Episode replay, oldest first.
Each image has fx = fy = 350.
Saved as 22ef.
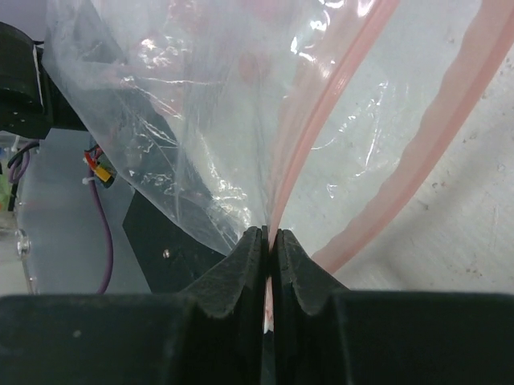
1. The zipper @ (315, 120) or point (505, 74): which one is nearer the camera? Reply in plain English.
Looking at the zipper @ (315, 120) and point (505, 74), the camera sits closer to point (505, 74).
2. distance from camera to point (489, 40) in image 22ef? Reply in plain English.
Relative to the camera, point (489, 40) in image 22ef sits at a depth of 0.137 m.
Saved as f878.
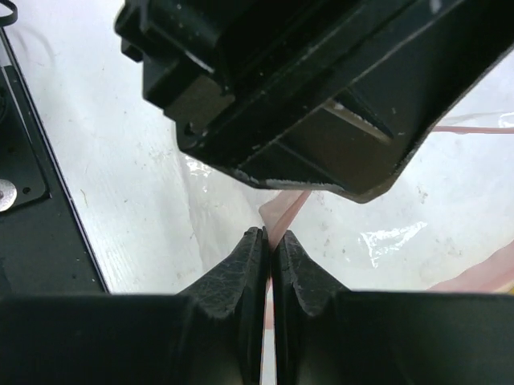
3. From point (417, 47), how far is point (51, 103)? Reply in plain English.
The distance from point (417, 47) to point (51, 103) is 0.362 m.
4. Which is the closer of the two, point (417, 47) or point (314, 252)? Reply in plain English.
The nearer to the camera, of point (417, 47) and point (314, 252), is point (417, 47).
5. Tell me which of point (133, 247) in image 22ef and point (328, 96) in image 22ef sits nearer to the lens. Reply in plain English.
For point (133, 247) in image 22ef versus point (328, 96) in image 22ef, closer to the camera is point (328, 96) in image 22ef.
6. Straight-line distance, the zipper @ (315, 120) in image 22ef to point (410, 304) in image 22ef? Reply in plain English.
The Euclidean distance from the zipper @ (315, 120) in image 22ef to point (410, 304) in image 22ef measures 0.178 m.
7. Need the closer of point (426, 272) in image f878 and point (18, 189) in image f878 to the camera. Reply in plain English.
Comparing point (426, 272) in image f878 with point (18, 189) in image f878, the nearer to the camera is point (18, 189) in image f878.
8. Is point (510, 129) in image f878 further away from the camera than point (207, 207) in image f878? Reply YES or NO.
YES
